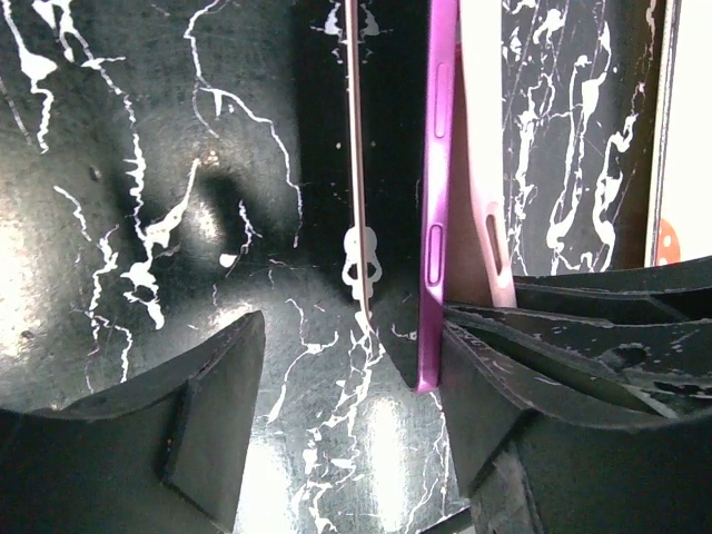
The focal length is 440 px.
Give the lateral move that would center the gripper on the purple phone at (441, 19).
1: 2 cm to the left
2: 2 cm to the right
2
With 1.7 cm more along my pointing direction, would I still be short of the purple phone at (441, 19)?
1: No
2: Yes
2
